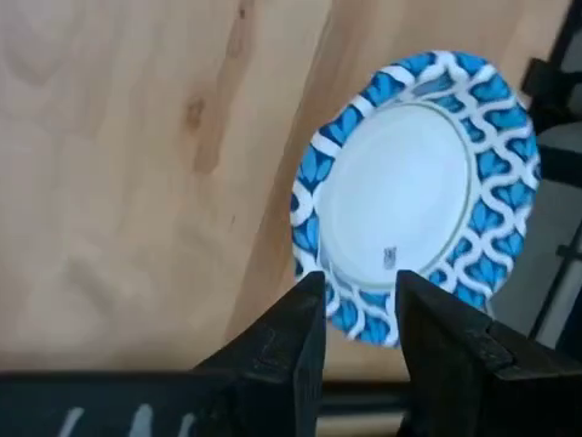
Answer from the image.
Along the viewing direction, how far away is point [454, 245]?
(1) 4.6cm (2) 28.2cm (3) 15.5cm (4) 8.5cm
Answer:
(2)
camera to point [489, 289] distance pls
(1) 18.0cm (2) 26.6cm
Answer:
(2)
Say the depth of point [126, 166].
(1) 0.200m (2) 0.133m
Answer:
(1)
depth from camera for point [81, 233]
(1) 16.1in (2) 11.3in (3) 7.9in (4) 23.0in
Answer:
(3)
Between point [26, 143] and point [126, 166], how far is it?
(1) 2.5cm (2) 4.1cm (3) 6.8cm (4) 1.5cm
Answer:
(2)
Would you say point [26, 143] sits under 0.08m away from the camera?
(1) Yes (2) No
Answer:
(2)
